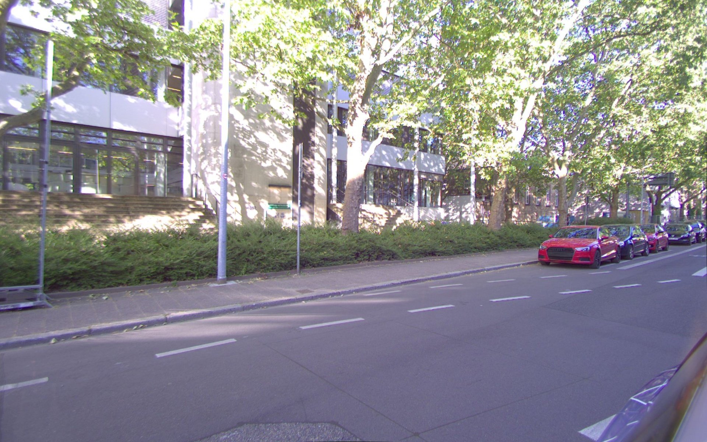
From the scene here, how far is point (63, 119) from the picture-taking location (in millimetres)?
16512

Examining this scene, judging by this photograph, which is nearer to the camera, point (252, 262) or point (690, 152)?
point (252, 262)

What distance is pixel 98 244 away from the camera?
24.8ft

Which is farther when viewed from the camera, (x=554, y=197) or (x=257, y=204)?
(x=554, y=197)

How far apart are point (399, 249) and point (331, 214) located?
9104mm

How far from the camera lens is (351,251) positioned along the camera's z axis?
1064 centimetres

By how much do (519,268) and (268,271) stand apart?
8042mm

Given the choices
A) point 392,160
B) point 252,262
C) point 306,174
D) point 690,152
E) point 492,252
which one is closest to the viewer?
point 252,262

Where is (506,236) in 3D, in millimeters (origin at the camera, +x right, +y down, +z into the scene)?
(7144, 873, 16590)

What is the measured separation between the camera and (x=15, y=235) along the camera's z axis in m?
7.31

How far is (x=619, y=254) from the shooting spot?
1368cm

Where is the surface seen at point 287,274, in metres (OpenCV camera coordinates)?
(-1.54, 1.38, 9.14)

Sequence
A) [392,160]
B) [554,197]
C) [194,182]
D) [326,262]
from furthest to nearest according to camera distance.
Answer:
[554,197] > [392,160] > [194,182] > [326,262]

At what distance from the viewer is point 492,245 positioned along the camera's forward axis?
1577 centimetres

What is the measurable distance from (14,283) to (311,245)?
6075mm

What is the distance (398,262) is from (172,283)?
6.69m

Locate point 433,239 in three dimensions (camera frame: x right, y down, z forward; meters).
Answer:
(3.12, 0.81, 13.46)

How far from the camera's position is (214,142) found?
1650cm

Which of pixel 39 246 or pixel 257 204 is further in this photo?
pixel 257 204

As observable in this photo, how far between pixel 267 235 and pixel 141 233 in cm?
305

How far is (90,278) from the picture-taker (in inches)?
265

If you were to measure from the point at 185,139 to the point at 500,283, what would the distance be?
1402 centimetres

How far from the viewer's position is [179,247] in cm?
830
